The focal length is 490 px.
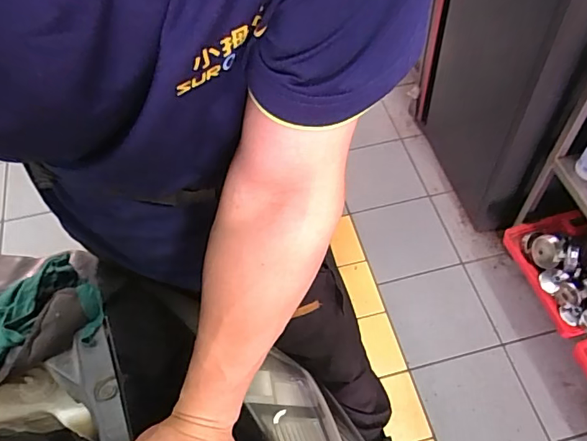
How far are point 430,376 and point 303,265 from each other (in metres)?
1.185

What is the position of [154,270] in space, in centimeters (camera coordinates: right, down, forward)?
(-18.0, 7.0, 65.2)

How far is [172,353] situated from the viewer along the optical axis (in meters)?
0.599

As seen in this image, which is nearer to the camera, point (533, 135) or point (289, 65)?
point (289, 65)

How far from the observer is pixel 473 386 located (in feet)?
4.521

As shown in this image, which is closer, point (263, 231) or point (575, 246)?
point (263, 231)

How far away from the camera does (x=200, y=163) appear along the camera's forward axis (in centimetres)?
42.8

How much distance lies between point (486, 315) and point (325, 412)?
1.062 m

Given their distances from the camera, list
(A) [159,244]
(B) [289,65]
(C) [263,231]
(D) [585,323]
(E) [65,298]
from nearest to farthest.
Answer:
(B) [289,65], (C) [263,231], (A) [159,244], (E) [65,298], (D) [585,323]

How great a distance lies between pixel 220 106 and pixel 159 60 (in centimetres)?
6.9

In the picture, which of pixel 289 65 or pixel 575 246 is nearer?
pixel 289 65

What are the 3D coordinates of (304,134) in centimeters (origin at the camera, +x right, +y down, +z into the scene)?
(0.8, -4.9, 30.7)

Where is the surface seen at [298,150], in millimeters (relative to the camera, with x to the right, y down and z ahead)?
(4, -41, 316)

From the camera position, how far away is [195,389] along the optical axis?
0.453 m

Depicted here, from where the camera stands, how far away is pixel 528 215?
1.491 m

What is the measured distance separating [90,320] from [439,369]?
108.7 cm

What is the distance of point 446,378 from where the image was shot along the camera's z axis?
1396 millimetres

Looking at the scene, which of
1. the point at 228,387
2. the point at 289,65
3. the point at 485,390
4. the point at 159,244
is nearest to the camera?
the point at 289,65

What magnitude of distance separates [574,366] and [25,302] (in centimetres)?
140.8

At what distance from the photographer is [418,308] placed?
156.2cm

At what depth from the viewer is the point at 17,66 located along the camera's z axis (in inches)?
10.12

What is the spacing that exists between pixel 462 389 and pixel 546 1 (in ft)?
3.297

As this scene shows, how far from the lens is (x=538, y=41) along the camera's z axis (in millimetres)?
1135
